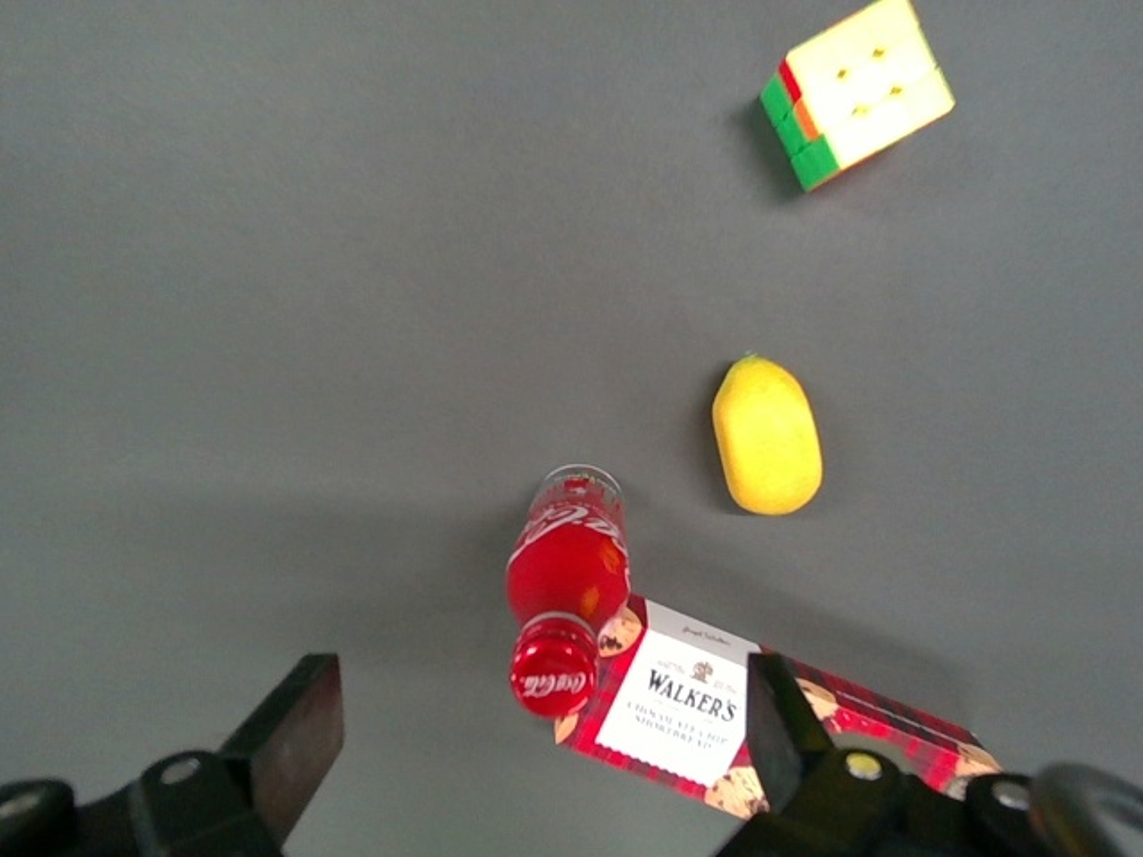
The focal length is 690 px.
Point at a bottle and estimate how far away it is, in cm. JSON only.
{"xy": [568, 581], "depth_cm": 25.5}
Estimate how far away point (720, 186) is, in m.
0.364
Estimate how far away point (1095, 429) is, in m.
0.382
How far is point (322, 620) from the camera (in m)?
0.408
